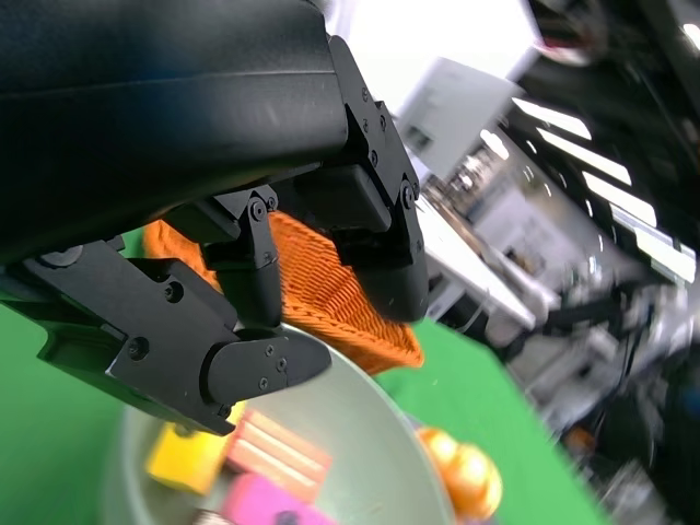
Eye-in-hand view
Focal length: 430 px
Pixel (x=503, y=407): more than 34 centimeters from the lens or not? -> yes
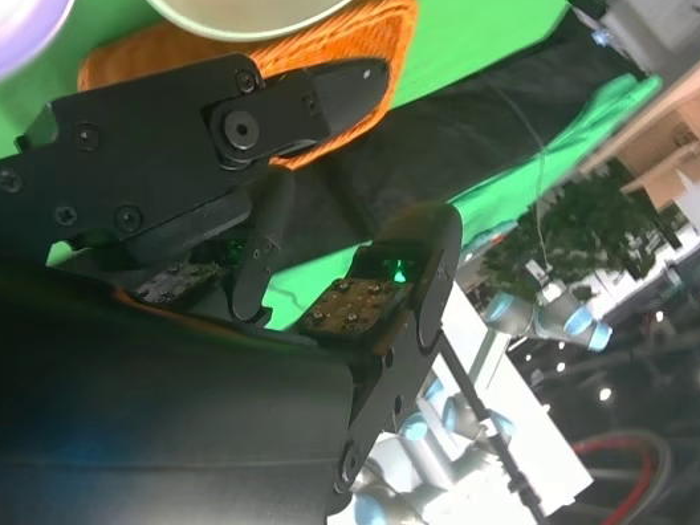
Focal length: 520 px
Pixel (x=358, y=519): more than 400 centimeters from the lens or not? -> no
